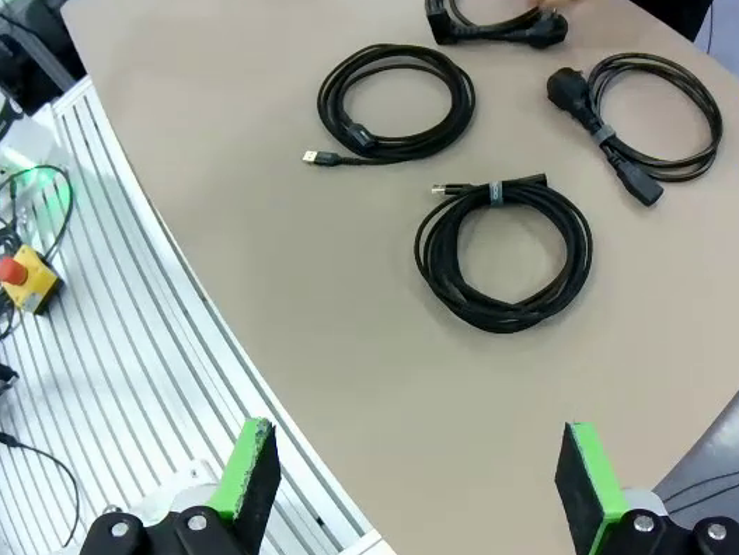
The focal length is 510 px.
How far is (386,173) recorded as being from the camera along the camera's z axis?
47.3 centimetres

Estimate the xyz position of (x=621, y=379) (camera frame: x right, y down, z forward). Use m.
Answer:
(0.200, 0.081, 0.362)

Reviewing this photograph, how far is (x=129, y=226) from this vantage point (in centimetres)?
70.9

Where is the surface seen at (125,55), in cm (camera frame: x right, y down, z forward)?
(-37.2, -33.4, 65.2)

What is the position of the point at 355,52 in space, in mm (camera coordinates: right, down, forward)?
(-19, -259, 544)

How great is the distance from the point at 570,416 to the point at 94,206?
0.753 m

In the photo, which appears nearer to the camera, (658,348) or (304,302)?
(658,348)

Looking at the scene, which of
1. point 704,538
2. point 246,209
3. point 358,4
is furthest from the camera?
point 358,4

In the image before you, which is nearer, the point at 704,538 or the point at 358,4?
the point at 704,538

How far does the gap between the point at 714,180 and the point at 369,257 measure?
0.344 meters

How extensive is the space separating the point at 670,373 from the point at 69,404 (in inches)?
28.95

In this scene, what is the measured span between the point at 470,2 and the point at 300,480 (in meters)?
0.593

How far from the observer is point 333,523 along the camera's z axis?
0.501 m

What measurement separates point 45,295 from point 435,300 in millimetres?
616

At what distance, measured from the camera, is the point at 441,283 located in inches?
16.06

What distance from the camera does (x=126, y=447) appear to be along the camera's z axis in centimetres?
58.2

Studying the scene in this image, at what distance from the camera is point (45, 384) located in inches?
25.36

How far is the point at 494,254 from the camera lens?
42.2cm

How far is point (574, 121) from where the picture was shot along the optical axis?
45.5cm

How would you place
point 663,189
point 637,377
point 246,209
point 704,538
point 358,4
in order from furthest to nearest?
1. point 358,4
2. point 246,209
3. point 663,189
4. point 637,377
5. point 704,538

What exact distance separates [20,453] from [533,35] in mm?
894

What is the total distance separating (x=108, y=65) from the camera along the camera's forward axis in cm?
65.4

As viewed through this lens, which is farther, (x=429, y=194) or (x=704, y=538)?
(x=429, y=194)
